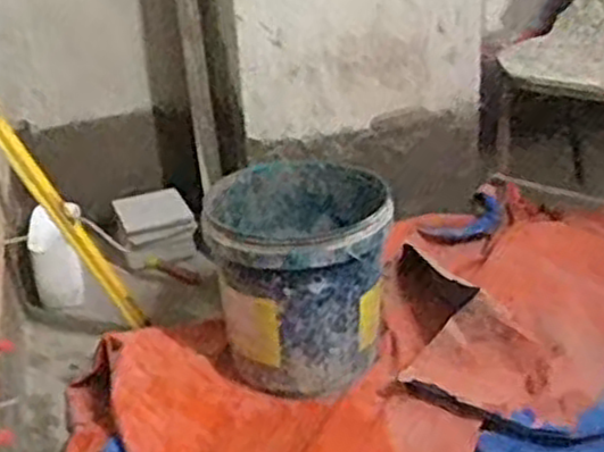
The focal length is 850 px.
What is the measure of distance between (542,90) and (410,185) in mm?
337

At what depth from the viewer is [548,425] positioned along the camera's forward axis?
51.23 inches

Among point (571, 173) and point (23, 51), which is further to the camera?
point (571, 173)

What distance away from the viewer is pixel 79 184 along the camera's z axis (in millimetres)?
1955

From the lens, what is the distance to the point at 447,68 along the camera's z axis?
5.820 ft

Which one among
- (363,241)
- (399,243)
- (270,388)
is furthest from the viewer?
(399,243)

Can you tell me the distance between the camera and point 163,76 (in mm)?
1925

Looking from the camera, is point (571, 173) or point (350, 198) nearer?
point (350, 198)

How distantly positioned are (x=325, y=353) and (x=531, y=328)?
1.166 feet

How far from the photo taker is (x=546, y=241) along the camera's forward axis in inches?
71.98

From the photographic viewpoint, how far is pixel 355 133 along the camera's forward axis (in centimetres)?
180.6

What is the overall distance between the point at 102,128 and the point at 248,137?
42.0cm

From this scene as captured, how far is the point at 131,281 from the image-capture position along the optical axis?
1781 mm

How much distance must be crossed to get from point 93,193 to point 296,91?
1.891ft

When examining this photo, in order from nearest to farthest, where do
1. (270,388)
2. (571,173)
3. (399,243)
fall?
(270,388) → (399,243) → (571,173)

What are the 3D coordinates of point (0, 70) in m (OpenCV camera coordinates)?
(-0.651, -0.336, 1.827)

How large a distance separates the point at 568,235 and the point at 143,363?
95.8 cm

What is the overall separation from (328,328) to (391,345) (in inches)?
6.84

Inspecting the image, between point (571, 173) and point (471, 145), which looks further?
point (571, 173)

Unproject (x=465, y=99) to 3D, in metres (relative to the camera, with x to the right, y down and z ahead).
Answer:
(0.348, -0.270, 1.822)

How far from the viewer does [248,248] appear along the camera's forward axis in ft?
4.32

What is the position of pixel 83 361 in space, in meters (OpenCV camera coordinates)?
(-0.412, 0.256, 1.598)

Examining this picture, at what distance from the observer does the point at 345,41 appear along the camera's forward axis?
66.91 inches
